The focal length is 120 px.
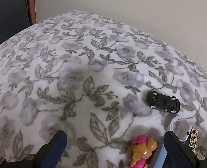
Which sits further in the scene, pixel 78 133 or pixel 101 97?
pixel 101 97

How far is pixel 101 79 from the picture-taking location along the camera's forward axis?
26.4cm

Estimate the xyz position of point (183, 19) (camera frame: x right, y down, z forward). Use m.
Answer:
(0.282, -0.253, 0.323)

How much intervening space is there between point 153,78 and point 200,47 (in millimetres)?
275

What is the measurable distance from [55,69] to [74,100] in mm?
109

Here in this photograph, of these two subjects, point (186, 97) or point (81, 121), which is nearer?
point (81, 121)

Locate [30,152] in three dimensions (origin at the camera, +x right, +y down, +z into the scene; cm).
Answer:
(-13.3, 11.3, 15.7)

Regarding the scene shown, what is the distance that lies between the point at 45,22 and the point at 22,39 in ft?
0.571

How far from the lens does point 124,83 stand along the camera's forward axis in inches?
10.35

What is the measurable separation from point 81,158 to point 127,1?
0.580 meters

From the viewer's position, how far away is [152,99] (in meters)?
0.218

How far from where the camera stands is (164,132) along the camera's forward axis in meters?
0.194

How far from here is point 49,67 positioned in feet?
0.945

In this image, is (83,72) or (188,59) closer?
(83,72)

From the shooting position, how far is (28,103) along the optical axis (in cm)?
21.9

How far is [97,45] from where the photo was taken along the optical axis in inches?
14.09

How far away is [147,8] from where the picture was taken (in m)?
0.401

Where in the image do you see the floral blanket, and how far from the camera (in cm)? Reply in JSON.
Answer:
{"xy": [76, 81], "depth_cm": 26.0}
